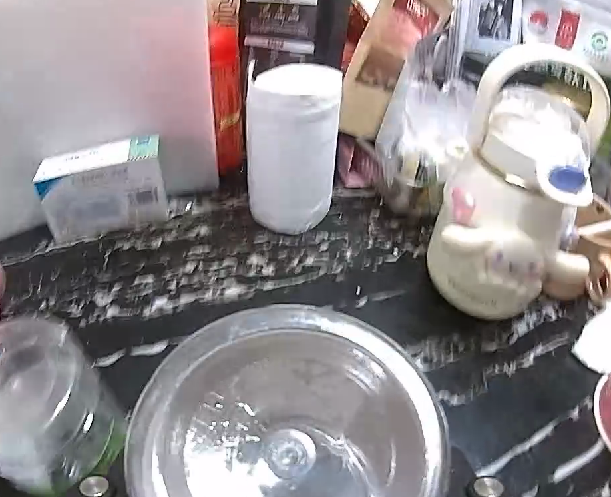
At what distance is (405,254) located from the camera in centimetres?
36.2

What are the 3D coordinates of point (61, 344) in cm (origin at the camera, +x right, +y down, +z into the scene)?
(-8.6, 3.1, 12.2)

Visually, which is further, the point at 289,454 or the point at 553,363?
the point at 553,363

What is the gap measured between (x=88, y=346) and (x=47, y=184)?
0.519 ft

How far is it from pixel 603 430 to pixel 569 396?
0.136 feet

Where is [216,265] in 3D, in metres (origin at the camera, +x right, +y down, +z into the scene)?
(-0.075, 0.014, 0.342)

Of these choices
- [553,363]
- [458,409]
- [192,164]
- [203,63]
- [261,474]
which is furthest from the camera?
[192,164]

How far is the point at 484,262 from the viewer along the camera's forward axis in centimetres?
24.7

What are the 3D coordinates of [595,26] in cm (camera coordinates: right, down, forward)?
(35.9, -28.9, 35.9)

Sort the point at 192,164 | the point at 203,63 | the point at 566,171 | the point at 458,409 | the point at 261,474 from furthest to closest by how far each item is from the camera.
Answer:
the point at 192,164, the point at 203,63, the point at 458,409, the point at 566,171, the point at 261,474

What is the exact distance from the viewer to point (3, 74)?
0.867ft

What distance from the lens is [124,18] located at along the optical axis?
0.914 ft

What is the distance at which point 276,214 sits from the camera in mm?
367

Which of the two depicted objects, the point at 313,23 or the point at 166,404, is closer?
the point at 166,404

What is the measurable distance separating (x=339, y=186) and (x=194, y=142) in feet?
0.52

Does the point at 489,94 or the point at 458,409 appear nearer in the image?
the point at 489,94

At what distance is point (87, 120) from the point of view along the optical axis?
1.084 feet

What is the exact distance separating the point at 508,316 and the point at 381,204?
0.18 m

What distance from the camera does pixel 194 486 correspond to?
0.07 meters

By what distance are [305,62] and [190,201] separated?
184 mm

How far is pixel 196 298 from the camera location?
313mm

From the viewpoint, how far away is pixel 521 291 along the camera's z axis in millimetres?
246

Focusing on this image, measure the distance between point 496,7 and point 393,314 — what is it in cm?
44.6
